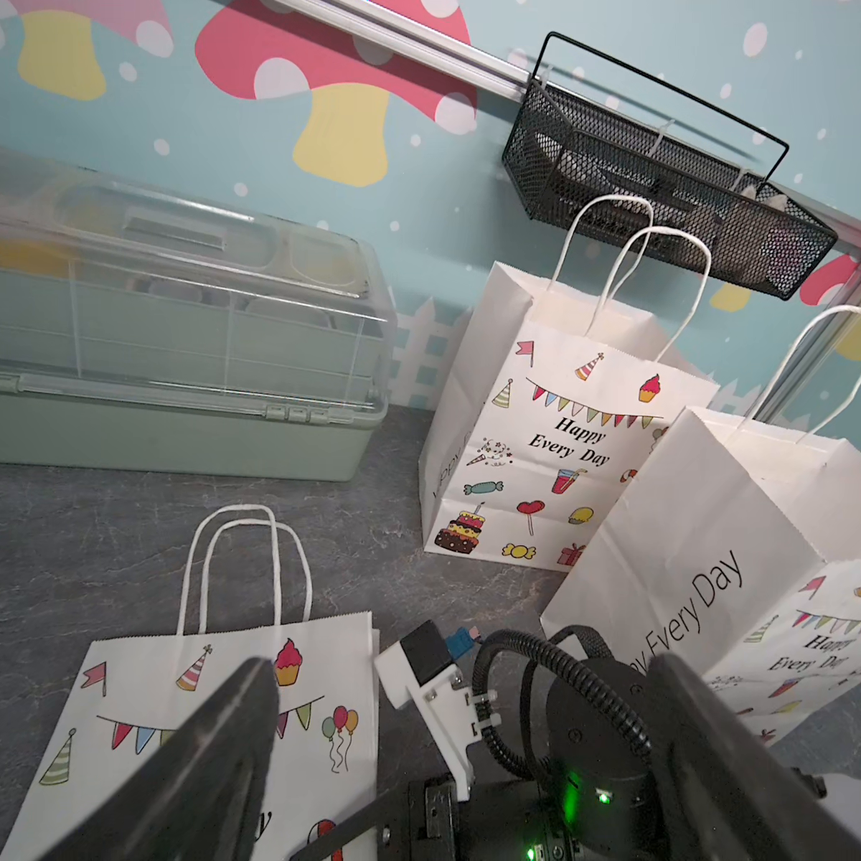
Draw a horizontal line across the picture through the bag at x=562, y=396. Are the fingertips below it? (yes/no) yes
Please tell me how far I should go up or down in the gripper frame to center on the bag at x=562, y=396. down by 9.6 centimeters
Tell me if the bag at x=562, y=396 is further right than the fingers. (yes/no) yes
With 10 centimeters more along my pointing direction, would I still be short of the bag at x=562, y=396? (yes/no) yes
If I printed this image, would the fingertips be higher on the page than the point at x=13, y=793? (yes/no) yes
